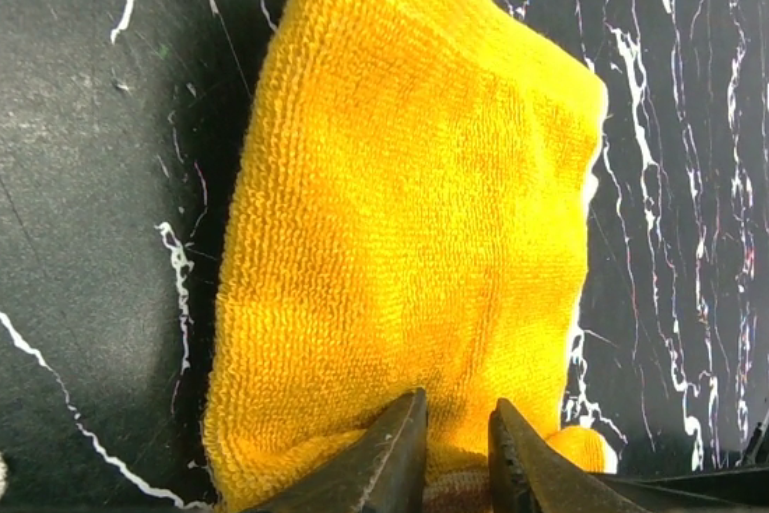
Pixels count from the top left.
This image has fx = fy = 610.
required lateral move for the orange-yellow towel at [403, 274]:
Left.
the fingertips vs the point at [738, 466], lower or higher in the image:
Higher.
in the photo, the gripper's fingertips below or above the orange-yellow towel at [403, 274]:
Below.
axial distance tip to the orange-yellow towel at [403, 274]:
1.4cm.
